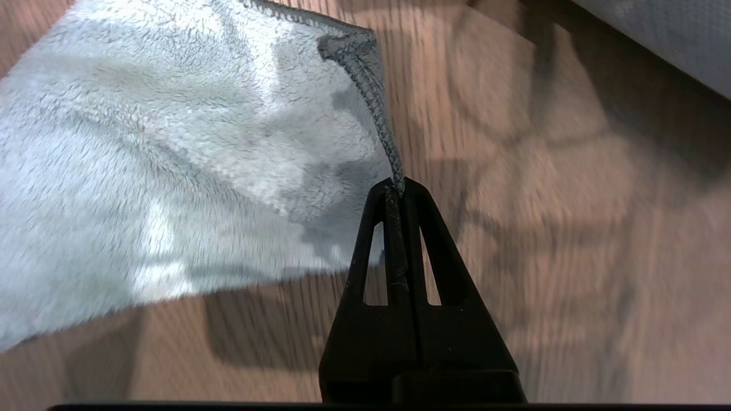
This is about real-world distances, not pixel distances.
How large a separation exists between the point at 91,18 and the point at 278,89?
0.276 ft

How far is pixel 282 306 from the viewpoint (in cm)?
24.3

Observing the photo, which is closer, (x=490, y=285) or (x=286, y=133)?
(x=286, y=133)

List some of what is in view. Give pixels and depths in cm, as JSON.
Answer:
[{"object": "cloth", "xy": [171, 148], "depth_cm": 17.0}]

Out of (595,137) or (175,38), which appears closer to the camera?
(175,38)

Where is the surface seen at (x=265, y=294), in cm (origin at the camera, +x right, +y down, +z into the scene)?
(-6.5, 5.4, 23.7)

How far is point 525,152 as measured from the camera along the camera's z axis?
0.724ft

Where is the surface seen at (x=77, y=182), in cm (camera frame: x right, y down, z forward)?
(-13.6, -1.3, 17.4)

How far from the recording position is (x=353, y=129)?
0.592 feet

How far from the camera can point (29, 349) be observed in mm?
224

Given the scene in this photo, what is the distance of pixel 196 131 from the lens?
17.1 centimetres

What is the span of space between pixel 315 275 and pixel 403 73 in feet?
0.43

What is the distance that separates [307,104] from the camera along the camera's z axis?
17.5cm

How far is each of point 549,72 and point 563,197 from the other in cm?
7.8

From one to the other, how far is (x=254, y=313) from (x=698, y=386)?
1.220ft

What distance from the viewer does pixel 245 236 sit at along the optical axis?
197 millimetres

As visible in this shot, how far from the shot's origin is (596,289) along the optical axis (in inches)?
10.38
